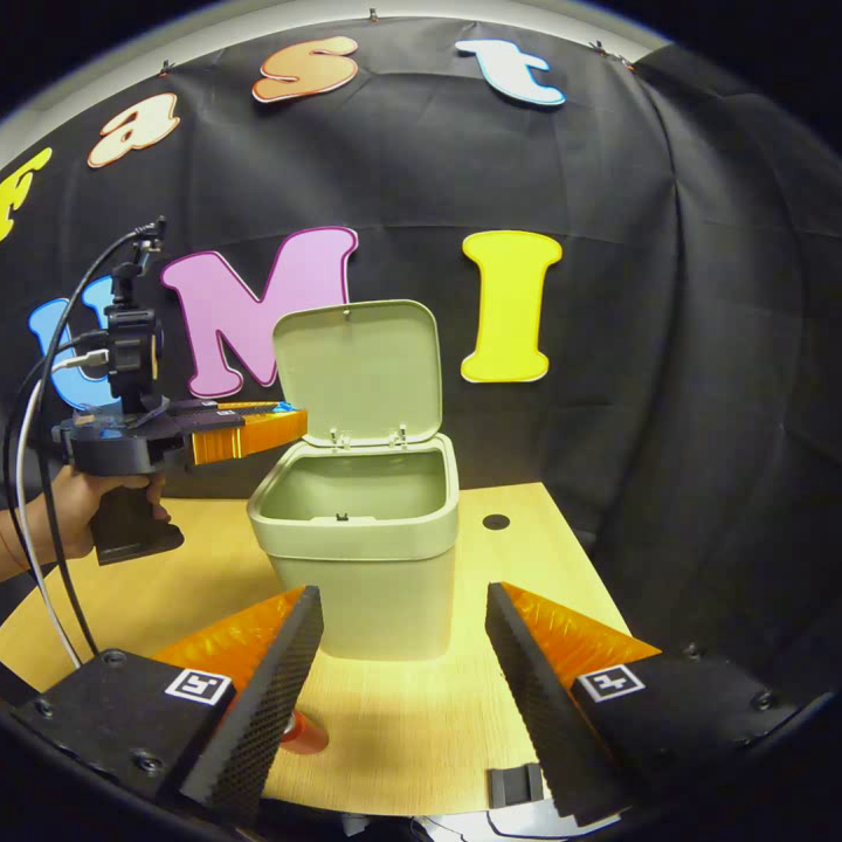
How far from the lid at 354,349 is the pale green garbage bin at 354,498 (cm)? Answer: 24.2 centimeters
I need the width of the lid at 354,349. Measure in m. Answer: 0.187 meters
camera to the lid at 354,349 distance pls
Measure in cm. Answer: 40.9 centimeters
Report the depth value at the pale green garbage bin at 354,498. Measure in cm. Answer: 52.8 centimeters
